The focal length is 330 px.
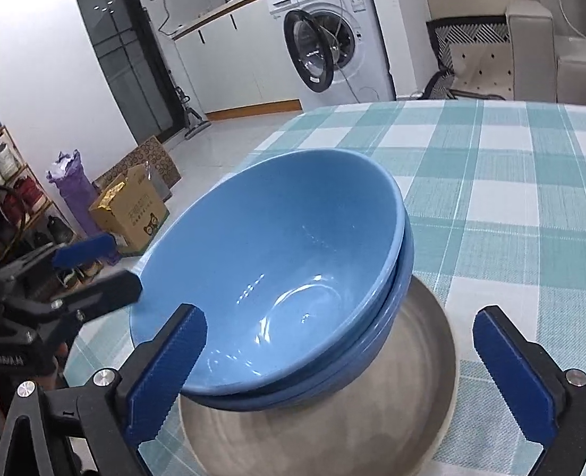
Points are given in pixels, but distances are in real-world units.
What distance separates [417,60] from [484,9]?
60.5 cm

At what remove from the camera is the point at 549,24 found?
683 millimetres

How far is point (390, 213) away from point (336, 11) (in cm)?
163.9

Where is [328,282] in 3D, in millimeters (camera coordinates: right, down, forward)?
(24, 31, 226)

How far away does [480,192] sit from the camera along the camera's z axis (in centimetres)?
30.5

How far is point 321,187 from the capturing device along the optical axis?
214mm

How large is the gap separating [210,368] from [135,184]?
1.406 metres

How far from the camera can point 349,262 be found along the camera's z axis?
212 millimetres

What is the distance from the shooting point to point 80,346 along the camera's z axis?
1.140 ft

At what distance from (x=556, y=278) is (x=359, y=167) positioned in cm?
18.9

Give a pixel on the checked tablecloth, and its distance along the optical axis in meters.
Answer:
[564,223], 0.230 meters

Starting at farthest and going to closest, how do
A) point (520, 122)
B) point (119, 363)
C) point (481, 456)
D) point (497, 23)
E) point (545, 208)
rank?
point (497, 23)
point (520, 122)
point (119, 363)
point (545, 208)
point (481, 456)

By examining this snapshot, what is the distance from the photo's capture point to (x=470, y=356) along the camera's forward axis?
0.191 m

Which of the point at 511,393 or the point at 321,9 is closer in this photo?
the point at 511,393

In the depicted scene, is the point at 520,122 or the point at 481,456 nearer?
the point at 481,456

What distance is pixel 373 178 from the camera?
171 millimetres

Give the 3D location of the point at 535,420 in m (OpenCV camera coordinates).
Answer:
(0.058, 0.048, 0.055)

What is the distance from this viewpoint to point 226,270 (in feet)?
0.767
